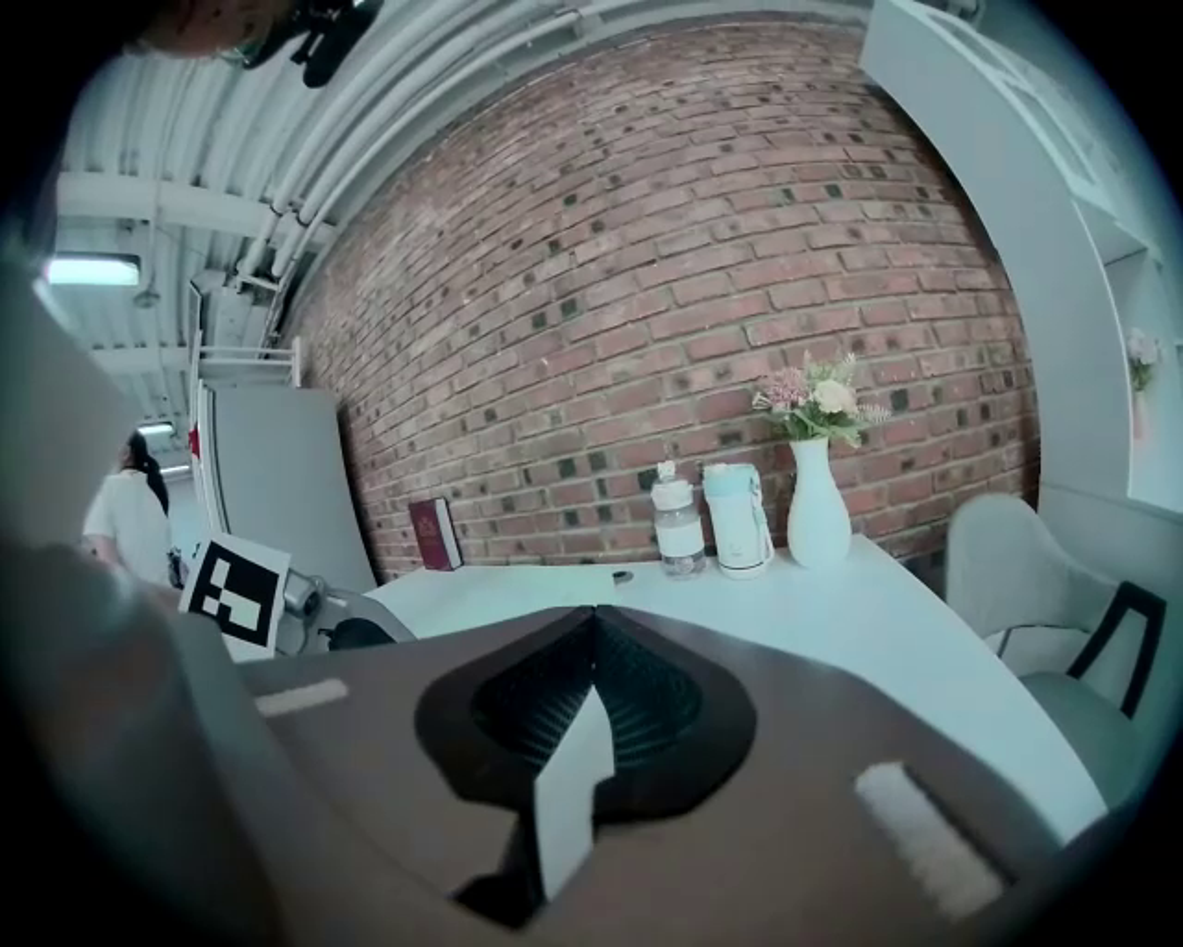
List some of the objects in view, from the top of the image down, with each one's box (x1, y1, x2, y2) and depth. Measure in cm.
1. flower bouquet: [752, 353, 891, 568]; 30.2 cm
2. white vase: [787, 438, 852, 568]; 34.2 cm
3. clear plastic bottle: [651, 461, 706, 579]; 44.2 cm
4. dark red book: [409, 498, 462, 572]; 74.7 cm

